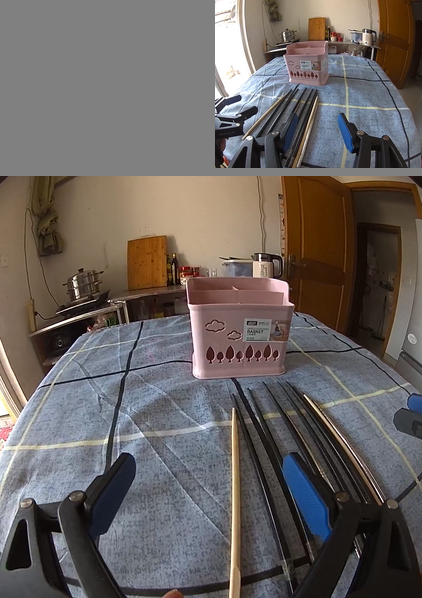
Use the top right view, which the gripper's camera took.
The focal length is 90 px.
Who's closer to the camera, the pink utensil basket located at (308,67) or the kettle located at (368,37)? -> The pink utensil basket.
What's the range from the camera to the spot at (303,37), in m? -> Roughly 1.56 meters.
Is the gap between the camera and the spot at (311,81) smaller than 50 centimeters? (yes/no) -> Yes.
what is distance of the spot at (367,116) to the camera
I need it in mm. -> Roughly 188 millimeters.
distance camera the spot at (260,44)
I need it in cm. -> Roughly 120 centimeters.
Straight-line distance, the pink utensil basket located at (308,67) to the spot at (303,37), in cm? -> Roughly 154 centimeters.
